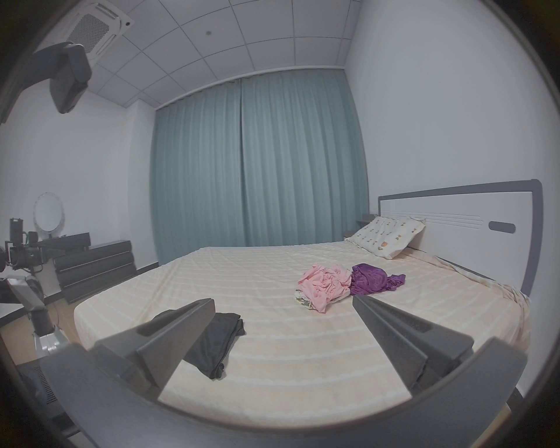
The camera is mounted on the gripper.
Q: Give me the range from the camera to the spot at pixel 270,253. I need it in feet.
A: 4.4
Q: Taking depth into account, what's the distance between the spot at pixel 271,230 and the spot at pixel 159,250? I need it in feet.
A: 6.5
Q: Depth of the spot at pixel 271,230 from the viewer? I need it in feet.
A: 6.2
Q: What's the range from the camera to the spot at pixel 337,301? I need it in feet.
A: 1.8
